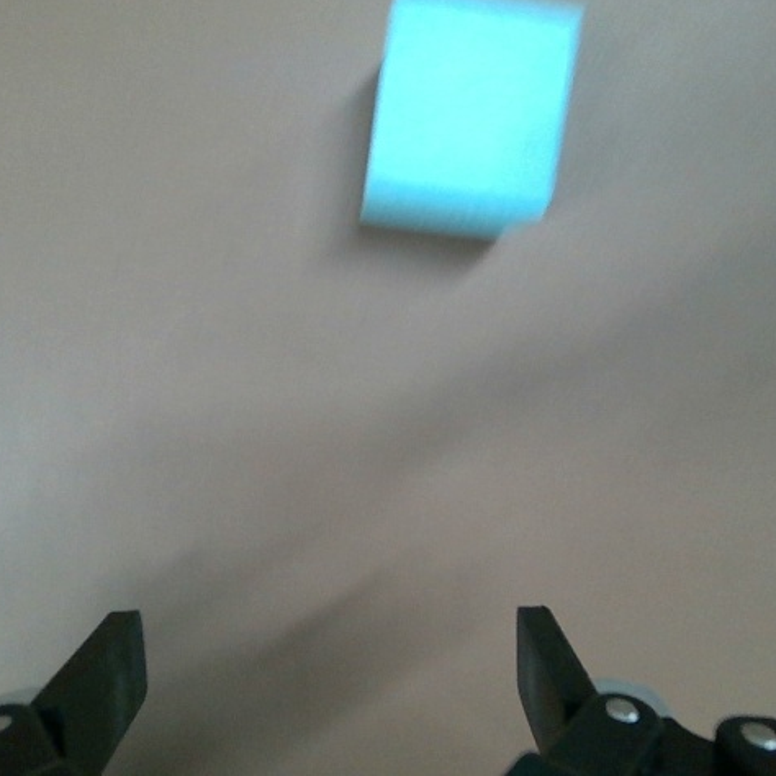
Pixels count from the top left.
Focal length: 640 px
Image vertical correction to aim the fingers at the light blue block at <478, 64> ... Up.
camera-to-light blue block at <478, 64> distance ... 0.19 meters.
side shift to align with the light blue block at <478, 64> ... Right 0.04 meters.
